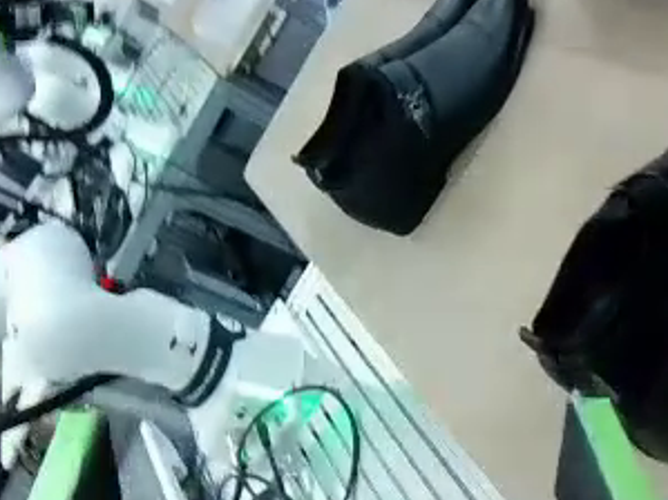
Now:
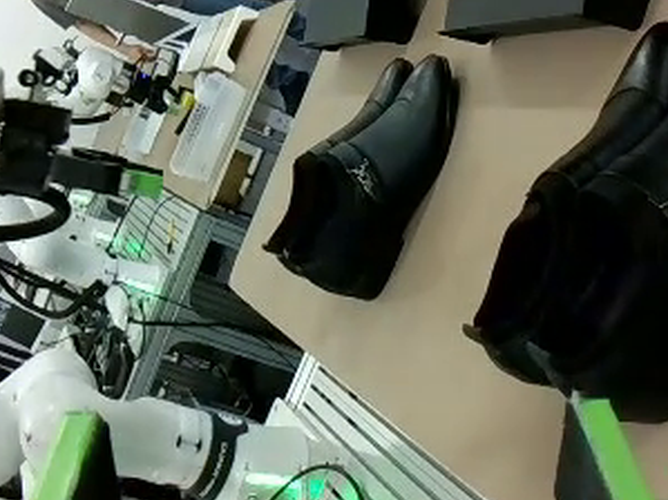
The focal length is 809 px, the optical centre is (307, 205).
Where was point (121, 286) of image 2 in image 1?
[128, 144]
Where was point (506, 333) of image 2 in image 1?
[567, 349]
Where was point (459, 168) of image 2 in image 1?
[522, 113]
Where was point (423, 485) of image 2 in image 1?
[423, 431]
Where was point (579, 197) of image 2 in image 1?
out of view
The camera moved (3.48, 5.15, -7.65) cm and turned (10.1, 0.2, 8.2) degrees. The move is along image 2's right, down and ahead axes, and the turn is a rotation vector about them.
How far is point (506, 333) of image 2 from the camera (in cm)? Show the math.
Same point in image 1: (567, 349)
Lens distortion: too large to triangulate
Estimated depth ≈ 48.4 cm
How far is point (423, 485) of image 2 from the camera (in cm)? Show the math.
Same point in image 1: (423, 431)
Lens distortion: too large to triangulate
Estimated depth ≈ 86.1 cm
